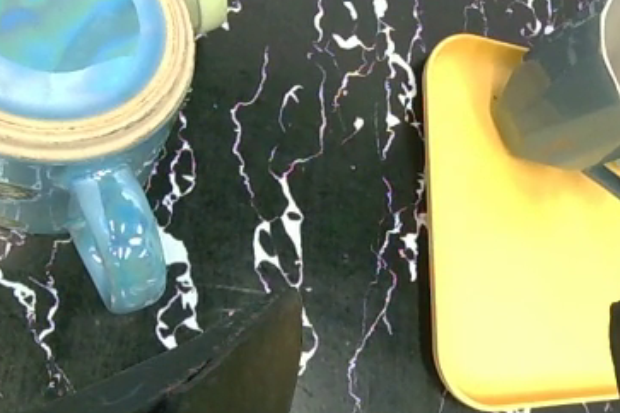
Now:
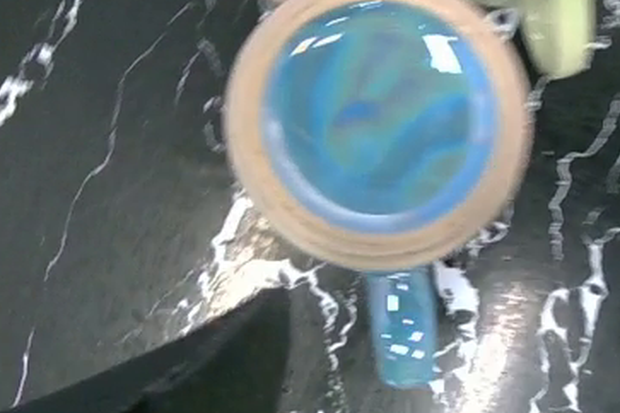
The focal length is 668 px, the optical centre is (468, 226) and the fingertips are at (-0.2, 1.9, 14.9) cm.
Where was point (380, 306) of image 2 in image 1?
[93, 211]
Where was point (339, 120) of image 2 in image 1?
[0, 25]
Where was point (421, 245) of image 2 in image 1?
[118, 125]
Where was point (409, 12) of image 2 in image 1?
out of view
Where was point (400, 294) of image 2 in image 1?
[110, 191]
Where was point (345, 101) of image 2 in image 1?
[3, 9]
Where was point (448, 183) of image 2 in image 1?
[130, 69]
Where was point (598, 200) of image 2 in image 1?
[273, 139]
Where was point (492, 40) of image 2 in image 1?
out of view
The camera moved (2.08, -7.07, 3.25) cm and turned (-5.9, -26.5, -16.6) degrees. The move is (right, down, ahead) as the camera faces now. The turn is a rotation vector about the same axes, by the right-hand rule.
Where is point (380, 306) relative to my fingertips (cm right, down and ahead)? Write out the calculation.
Match in image 1: (93, 211)
Lens distortion: small
Without the rotation = (93, 211) rotated by (5.9, 26.5, 16.6) degrees = (456, 95)
Parallax in y = 95 - 306 = -211 px
Pixels from centre = 95 - 226 = -131 px
Depth = (focal length × move down - pixels from centre × move ahead) / parallax = (668 × (-7.07) - (-131) × 3.25) / (-211) = (-4722.76 - (-425.75)) / (-211) = -4297.01 / (-211) = 20.4 cm
Right of the camera = (x - centre x) × depth / focal length = (380 - 468) × 20.4 / 668 = -2.7 cm
Down from the camera = (y - centre y) × depth / focal length = (306 - 226) × 20.4 / 668 = 2.4 cm
Offset = (right, down, depth) - fingertips = (-2.7, 2.4, 20.4) - (-0.2, 1.9, 14.9) = (-2.5, 0.5, 5.5) cm
Between the fingers? no
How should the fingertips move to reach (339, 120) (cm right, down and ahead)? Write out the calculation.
Match in image 1: (0, 25)
Lens distortion: small
Without the rotation = (0, 25) rotated by (5.9, 26.5, 16.6) degrees = (427, -84)
Parallax in y = -84 - 120 = -204 px
Pixels from centre = -84 - 226 = -310 px
Depth = (focal length × move down - pixels from centre × move ahead) / parallax = (668 × (-7.07) - (-310) × 3.25) / (-204) = (-4722.76 - (-1007.5)) / (-204) = -3715.26 / (-204) = 18.2 cm
Right of the camera = (x - centre x) × depth / focal length = (339 - 468) × 18.2 / 668 = -3.5 cm
Down from the camera = (y - centre y) × depth / focal length = (120 - 226) × 18.2 / 668 = -2.9 cm
Offset = (right, down, depth) - fingertips = (-3.5, -2.9, 18.2) - (-0.2, 1.9, 14.9) = (-3.3, -4.8, 3.3) cm
Between the fingers? no
